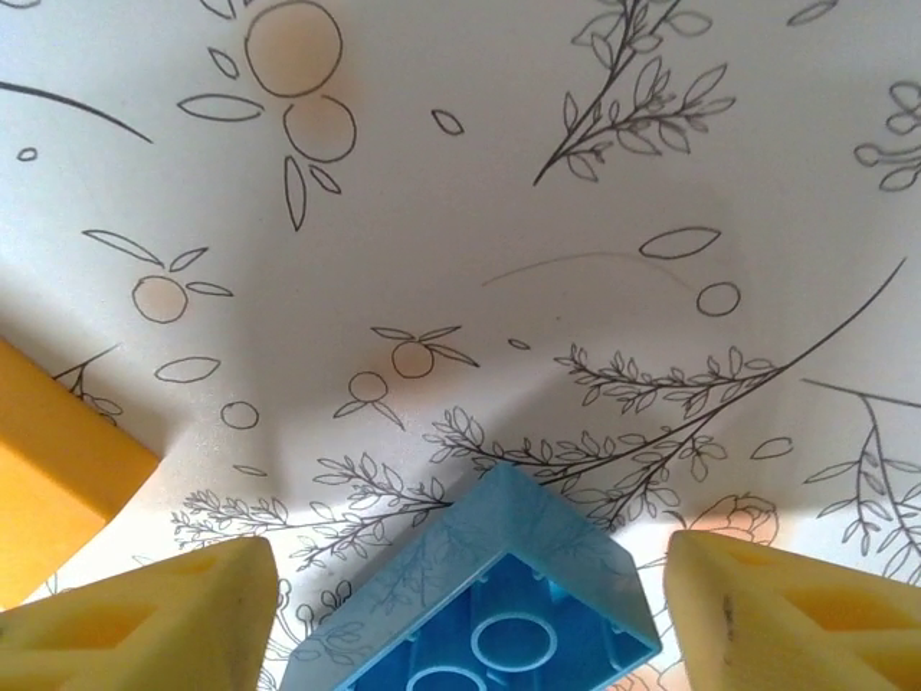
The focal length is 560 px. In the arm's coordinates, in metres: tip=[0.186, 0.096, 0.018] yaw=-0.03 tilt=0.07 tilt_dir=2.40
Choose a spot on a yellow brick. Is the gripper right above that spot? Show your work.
Yellow brick: at (72, 468)
Spot straight below the gripper: (471, 559)
Offset right in the image ≈ -0.062 m
Offset up in the image ≈ 0.019 m
Image right, in the arm's axes = (cos(yaw), sin(yaw)) = (cos(-0.03), sin(-0.03)) = (1.000, -0.030)
Image up, in the arm's axes = (-sin(yaw), cos(yaw)) = (0.030, 1.000)
Move = offset right · image right + offset up · image up = -0.062 · (1.000, -0.030) + 0.019 · (0.030, 1.000) = (-0.061, 0.021) m
New position = tip + move = (0.186, 0.096) + (-0.061, 0.021) = (0.125, 0.117) m
Length of the move = √((-0.061)² + 0.021²) = 0.065 m
Lined up (within 0.02 m)? 0.065 ≥ 0.02, so no
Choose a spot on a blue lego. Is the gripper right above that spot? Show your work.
Blue lego: at (513, 596)
Spot straight below the gripper: (471, 559)
Offset right in the image ≈ 0.006 m
Offset up in the image ≈ 0.002 m
Image right, in the arm's axes = (cos(yaw), sin(yaw)) = (cos(-0.03), sin(-0.03)) = (1.000, -0.030)
Image up, in the arm's axes = (-sin(yaw), cos(yaw)) = (0.030, 1.000)
Move = offset right · image right + offset up · image up = 0.006 · (1.000, -0.030) + 0.002 · (0.030, 1.000) = (0.006, 0.002) m
New position = tip + move = (0.186, 0.096) + (0.006, 0.002) = (0.192, 0.098) m
Length of the move = √(0.006² + 0.002²) = 0.006 m
Lined up (within 0.02 m)? 0.006 < 0.02, so yes
